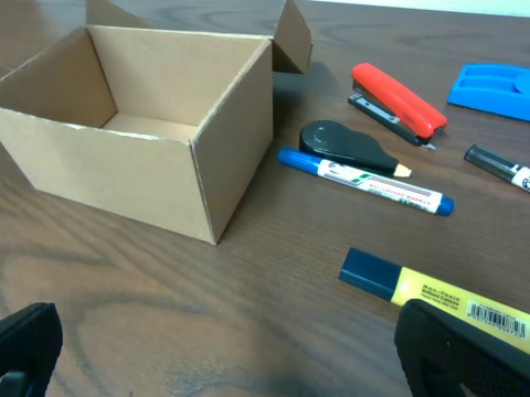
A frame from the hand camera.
Operator: how far forward along the tool axis is the yellow highlighter seen at 380,277 relative to the finger tips
A) 194mm
B) 109mm
Robot: B)
Operator: Is the blue pen seen at 424,199 still farther away than 100mm along the line the tool tip is pointing?
A) Yes
B) No
Robot: A)
Operator: Which way is the yellow highlighter seen at 380,277 from the gripper, left or right?
A) right
B) left
Robot: A)
